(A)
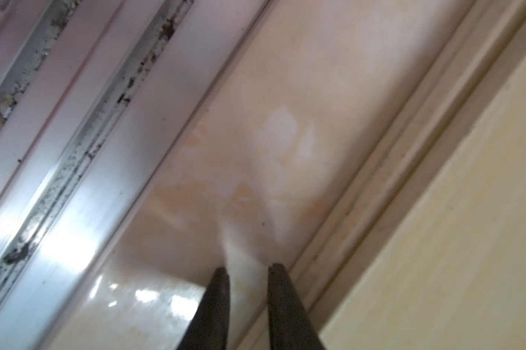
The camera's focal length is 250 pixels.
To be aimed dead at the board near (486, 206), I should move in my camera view up.
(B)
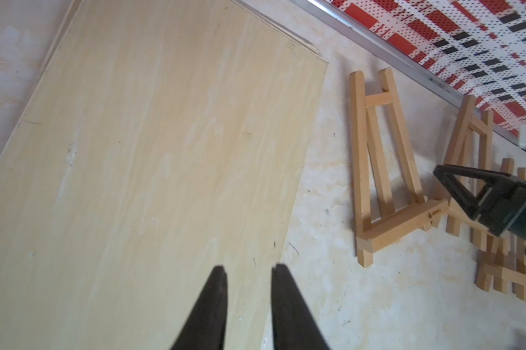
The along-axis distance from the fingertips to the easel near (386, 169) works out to 29.4 cm.
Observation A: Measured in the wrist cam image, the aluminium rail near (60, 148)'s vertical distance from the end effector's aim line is 4.4 cm up.
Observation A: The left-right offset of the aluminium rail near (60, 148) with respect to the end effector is 6.8 cm left.
